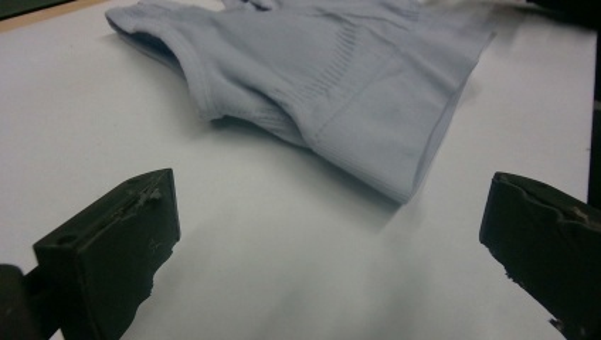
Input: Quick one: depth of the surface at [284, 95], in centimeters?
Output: 18.7 cm
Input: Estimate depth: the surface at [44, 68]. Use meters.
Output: 0.270 m
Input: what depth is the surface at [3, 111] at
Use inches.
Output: 8.9 in
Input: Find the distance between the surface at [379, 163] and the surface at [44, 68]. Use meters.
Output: 0.300 m
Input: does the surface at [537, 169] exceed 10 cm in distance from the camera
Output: yes
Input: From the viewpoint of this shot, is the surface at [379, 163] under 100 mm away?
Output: no
